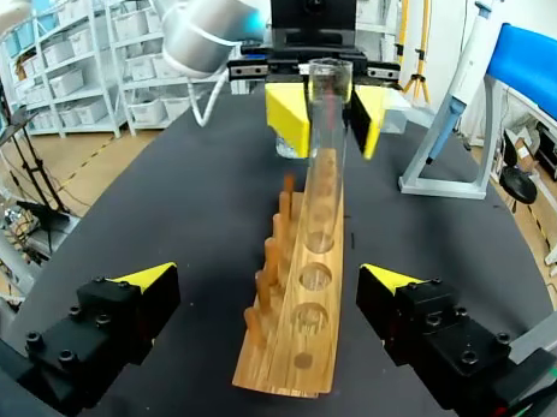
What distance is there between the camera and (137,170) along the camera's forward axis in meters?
0.408

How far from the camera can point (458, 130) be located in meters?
2.056

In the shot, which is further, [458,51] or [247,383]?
[458,51]

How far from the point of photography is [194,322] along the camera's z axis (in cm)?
21.8

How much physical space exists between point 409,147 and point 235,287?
1.350ft

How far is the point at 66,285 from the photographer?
226 mm

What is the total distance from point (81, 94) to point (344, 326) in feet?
10.209

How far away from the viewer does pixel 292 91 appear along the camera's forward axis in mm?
128

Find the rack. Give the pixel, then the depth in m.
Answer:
[300, 305], 0.146 m

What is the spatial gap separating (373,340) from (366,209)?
0.581ft

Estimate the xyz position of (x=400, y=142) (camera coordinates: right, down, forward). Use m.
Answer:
(0.246, -0.127, 0.456)

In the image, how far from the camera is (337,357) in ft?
0.629

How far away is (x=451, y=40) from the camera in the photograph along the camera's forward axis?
1526 millimetres

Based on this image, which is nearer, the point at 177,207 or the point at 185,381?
the point at 185,381

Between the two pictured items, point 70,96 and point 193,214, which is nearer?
point 193,214

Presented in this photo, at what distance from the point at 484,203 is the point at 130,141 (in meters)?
2.598

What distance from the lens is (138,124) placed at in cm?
207.4

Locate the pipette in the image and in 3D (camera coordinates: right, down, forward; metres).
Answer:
[469, 48], at (0.203, -0.156, 0.167)

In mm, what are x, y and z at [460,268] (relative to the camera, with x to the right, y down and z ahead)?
(217, 79, 242)
